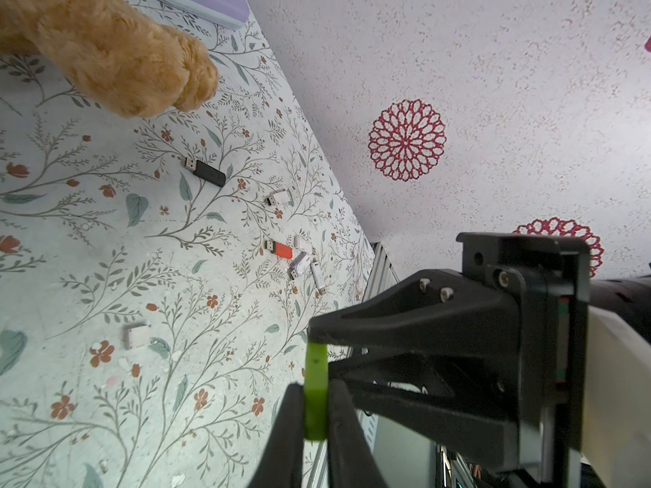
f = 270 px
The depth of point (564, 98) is 535 mm.
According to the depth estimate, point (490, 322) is 107 mm from the camera.
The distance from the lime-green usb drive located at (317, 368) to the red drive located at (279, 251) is 325 mm.
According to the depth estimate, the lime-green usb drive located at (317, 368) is 96 mm from the camera.
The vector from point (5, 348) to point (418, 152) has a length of 705 mm.
